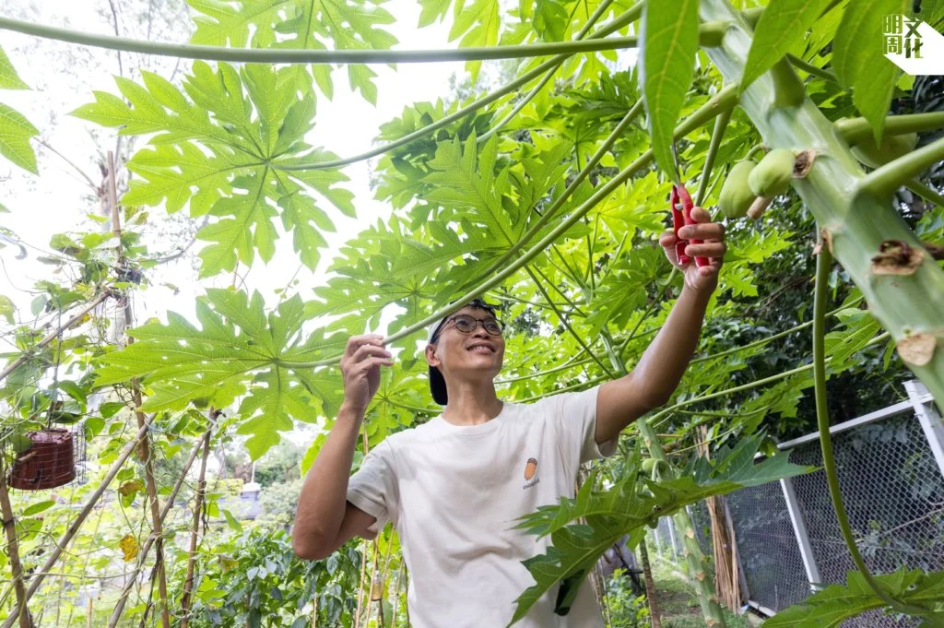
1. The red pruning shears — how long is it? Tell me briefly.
0.15 m.
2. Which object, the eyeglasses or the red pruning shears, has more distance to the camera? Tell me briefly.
My answer is the eyeglasses.
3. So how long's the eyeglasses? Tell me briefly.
It comes to about 0.13 m.
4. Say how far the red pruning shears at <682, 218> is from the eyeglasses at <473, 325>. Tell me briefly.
It comes to 0.60 m.
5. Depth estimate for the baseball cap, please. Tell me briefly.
The camera is 1.57 m from the baseball cap.
